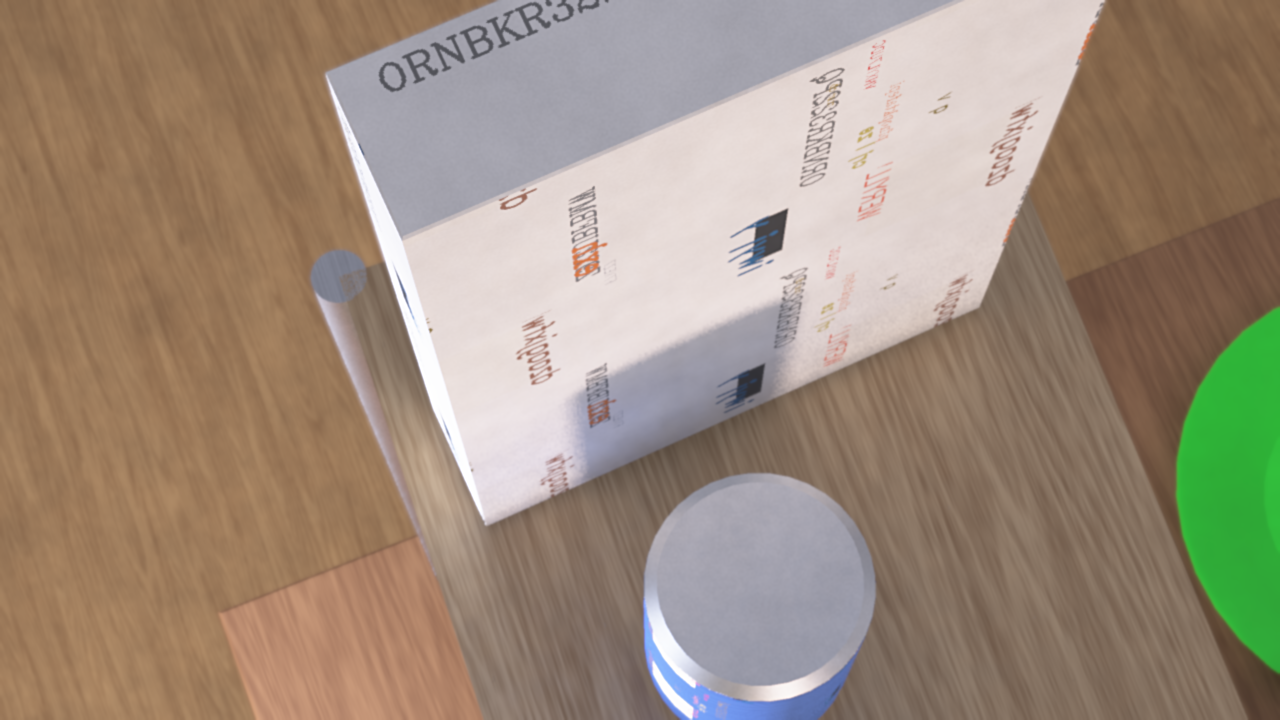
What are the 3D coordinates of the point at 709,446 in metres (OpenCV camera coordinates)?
(0.026, 0.032, 0.907)

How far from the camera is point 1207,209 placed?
95.08 inches

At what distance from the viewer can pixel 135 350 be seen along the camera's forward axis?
238.0 centimetres

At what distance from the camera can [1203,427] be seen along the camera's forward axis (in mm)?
1450

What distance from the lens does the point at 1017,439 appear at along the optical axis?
0.907m

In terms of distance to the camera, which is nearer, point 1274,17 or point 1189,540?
point 1189,540

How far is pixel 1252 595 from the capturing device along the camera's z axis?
142.7 centimetres

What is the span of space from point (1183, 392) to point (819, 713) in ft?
2.236

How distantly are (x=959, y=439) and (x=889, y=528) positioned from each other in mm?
43

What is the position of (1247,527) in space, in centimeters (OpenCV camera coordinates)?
(35.8, 9.9, 144.5)

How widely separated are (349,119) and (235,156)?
186.6cm

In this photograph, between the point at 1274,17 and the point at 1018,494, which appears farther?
the point at 1274,17

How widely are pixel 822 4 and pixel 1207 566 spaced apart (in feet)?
2.900

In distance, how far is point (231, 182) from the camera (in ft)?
7.971

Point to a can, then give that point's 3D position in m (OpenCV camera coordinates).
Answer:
[756,601], at (0.037, 0.077, 0.778)

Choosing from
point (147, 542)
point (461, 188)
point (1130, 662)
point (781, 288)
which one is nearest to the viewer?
point (461, 188)

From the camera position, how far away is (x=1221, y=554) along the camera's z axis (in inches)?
56.37

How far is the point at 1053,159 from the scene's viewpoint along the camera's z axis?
95.71 inches
